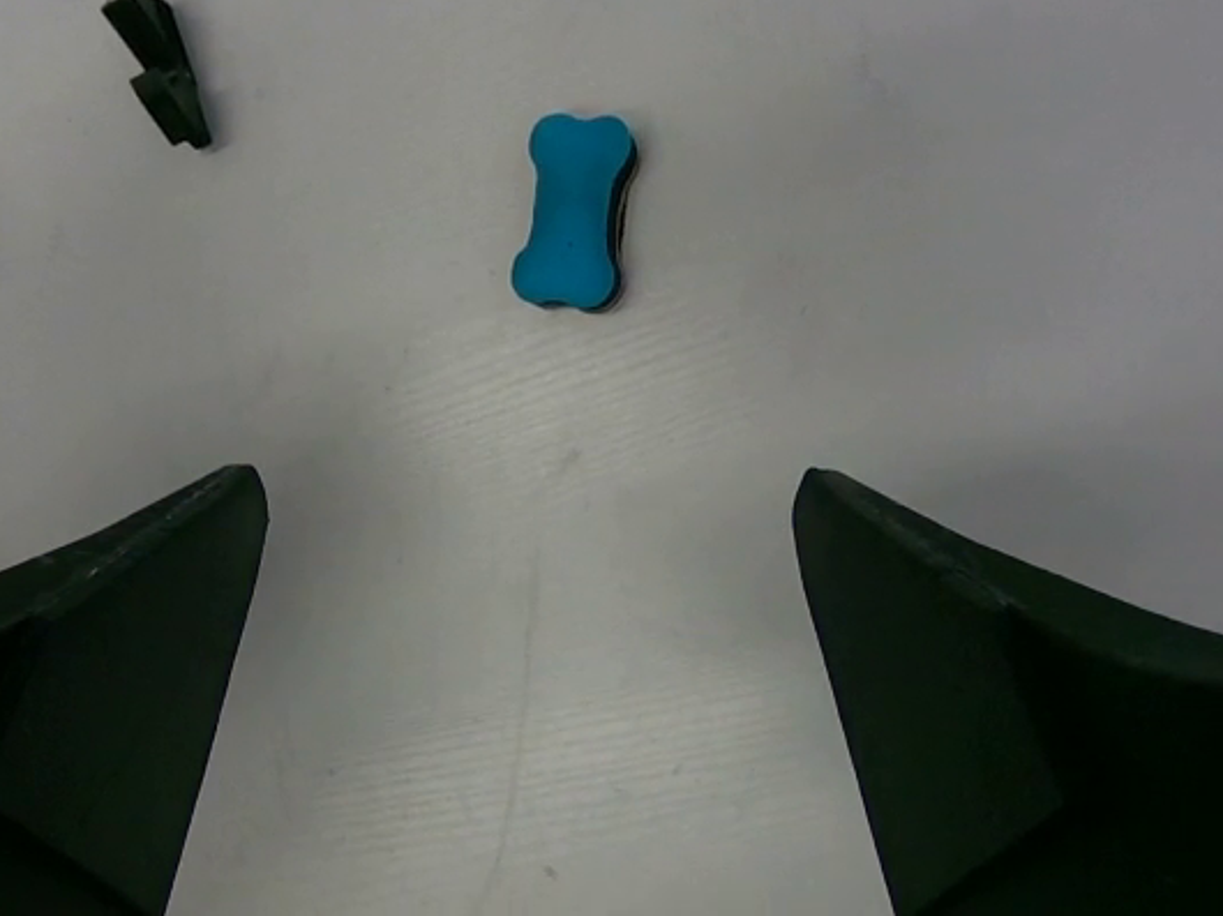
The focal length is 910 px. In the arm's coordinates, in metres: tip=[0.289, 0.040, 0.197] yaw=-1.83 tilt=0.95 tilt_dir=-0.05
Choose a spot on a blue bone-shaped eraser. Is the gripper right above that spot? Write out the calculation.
Blue bone-shaped eraser: pixel (566, 268)
Going straight down, the gripper lands at: (665, 437)
Error right in the image: about -0.033 m
Error up in the image: about 0.062 m
Image right, in the arm's axes = (cos(yaw), sin(yaw)) = (cos(-1.83), sin(-1.83)) = (-0.256, -0.967)
Image up, in the arm's axes = (-sin(yaw), cos(yaw)) = (0.967, -0.256)
Move = error right * image right + error up * image up = -0.033 * (-0.256, -0.967) + 0.062 * (0.967, -0.256) = (0.068, 0.016) m
New position = tip + move = (0.289, 0.040) + (0.068, 0.016) = (0.357, 0.056) m
Length of the move = sqrt(0.068^2 + 0.016^2) = 0.070 m
Lined up (within 0.02 m)? 0.070 >= 0.02, so no
